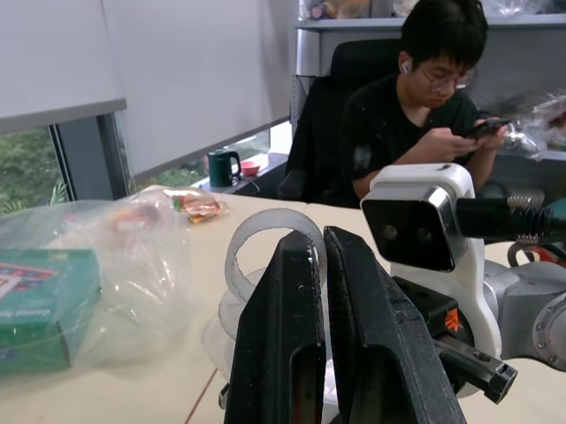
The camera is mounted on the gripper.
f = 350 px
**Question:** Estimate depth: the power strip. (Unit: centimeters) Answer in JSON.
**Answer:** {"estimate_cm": null}

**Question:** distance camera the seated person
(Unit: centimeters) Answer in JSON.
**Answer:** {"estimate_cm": 93.1}

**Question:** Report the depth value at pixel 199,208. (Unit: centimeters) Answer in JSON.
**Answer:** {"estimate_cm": 63.2}

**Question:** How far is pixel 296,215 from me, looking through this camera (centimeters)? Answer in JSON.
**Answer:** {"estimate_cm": 10.3}

